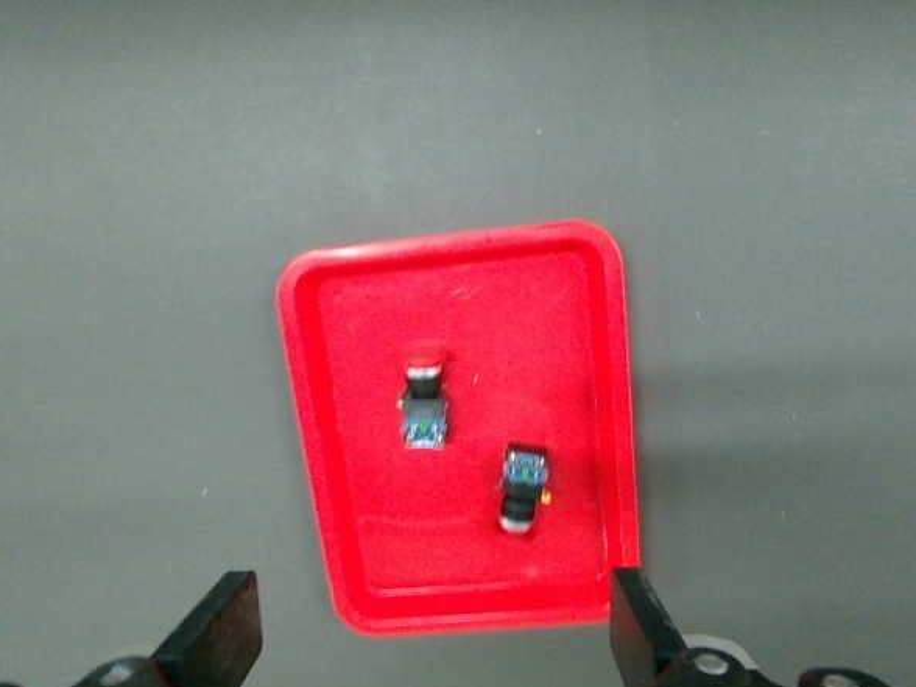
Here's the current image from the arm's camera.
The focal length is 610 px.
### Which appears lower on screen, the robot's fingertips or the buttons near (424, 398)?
The robot's fingertips are lower in the image.

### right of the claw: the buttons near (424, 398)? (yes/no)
no

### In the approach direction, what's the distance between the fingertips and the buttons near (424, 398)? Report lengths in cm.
Looks like 31 centimetres.

